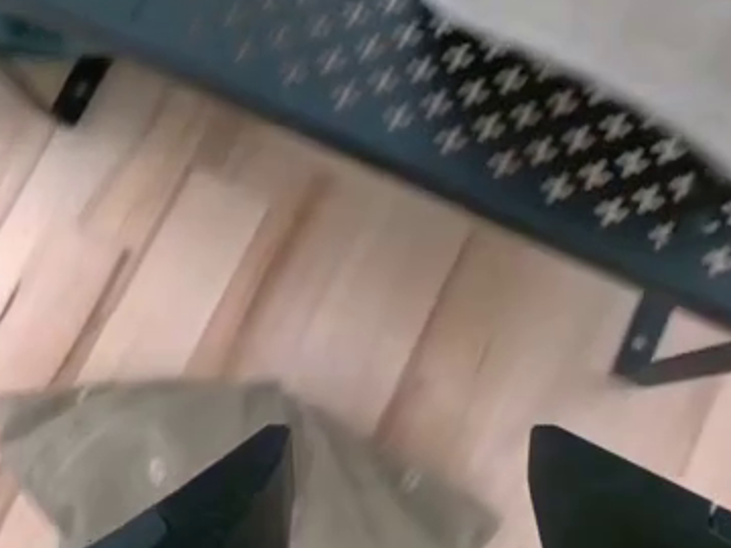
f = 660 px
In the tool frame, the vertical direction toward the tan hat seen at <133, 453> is down.
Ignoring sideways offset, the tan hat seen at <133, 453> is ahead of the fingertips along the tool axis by 123 mm.
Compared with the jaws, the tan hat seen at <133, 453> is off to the left.
